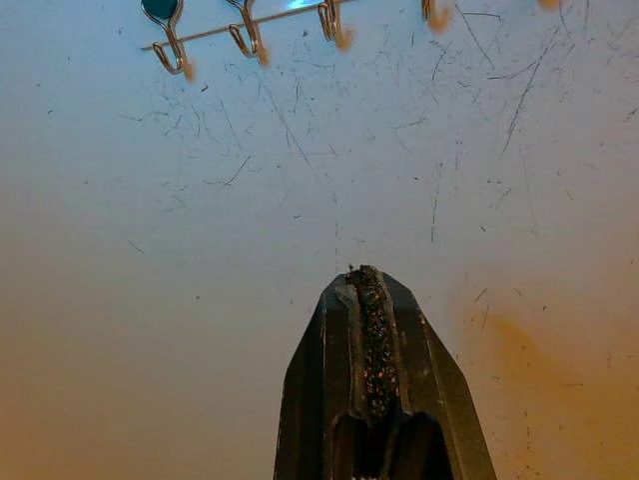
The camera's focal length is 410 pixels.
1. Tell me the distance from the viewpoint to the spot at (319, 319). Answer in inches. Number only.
3.4
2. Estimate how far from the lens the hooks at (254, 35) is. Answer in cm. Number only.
17.8
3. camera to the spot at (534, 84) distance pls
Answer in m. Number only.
0.150
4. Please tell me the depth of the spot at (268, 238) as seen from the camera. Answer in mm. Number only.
198
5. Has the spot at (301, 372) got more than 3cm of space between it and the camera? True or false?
true
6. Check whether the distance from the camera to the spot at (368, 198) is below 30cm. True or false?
true
